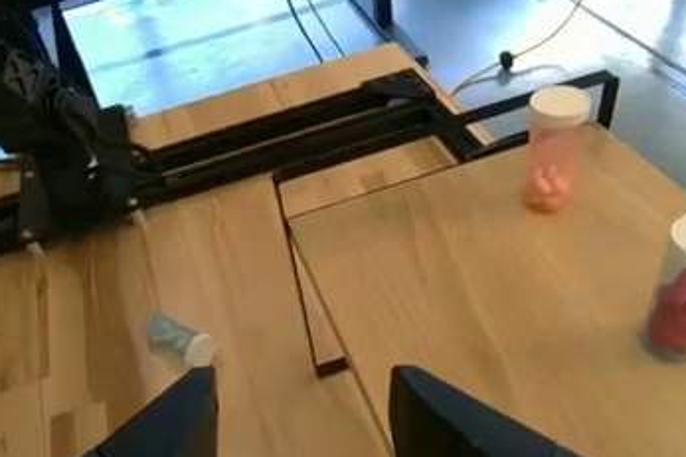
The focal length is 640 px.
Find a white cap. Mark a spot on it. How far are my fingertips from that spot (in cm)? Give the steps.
Where the fingertips would meet: at (318, 390), depth: about 10.9 cm
White cap: at (560, 101), depth: about 29.7 cm
Forward = object depth - fingertip depth = 29.7 - 10.9 = 18.8 cm
Right of the fingertips: about 13.1 cm
Down from the fingertips: about -10.2 cm
Distance = sqrt(forward^2 + right^2 + down^2) = sqrt(18.8^2 + 13.1^2 + (-10.2)^2) = 25.1 cm
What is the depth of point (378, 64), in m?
0.751
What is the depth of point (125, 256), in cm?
60.2
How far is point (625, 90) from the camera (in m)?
2.009
